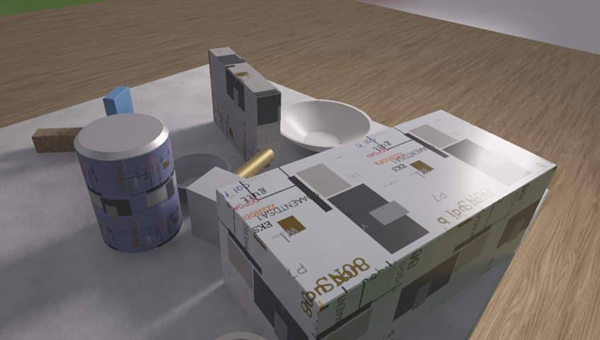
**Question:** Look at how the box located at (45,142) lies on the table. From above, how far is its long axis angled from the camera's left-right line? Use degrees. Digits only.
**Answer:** 9

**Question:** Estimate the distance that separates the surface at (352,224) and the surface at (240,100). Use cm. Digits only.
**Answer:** 25

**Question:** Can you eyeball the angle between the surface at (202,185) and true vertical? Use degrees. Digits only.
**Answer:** 90

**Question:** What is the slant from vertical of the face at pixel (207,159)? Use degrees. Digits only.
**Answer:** 19

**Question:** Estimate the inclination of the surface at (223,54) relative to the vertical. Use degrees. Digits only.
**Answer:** 90

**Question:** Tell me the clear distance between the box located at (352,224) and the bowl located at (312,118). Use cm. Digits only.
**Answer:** 8

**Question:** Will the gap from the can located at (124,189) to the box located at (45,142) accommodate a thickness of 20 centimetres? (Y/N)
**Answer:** N.

